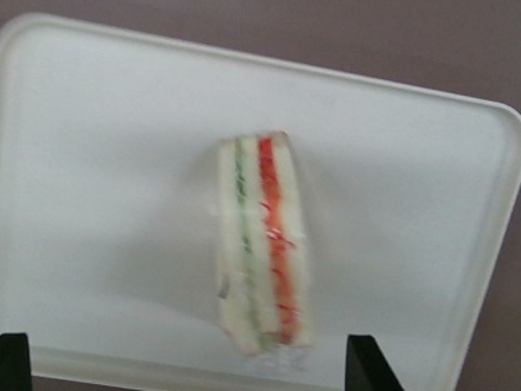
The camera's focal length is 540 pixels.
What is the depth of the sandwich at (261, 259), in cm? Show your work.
Physical span: about 14.4 cm
Edge pixels: (256, 134), (266, 352)
Apparent span = sqrt((266 - 256)^2 + (352 - 134)^2) = 218 px
Depth = focal length * physical span / apparent span = 540 * 14.4 / 218 = 35.7 cm
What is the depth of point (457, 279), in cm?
41.1
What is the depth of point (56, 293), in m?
0.40
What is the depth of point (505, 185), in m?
0.39
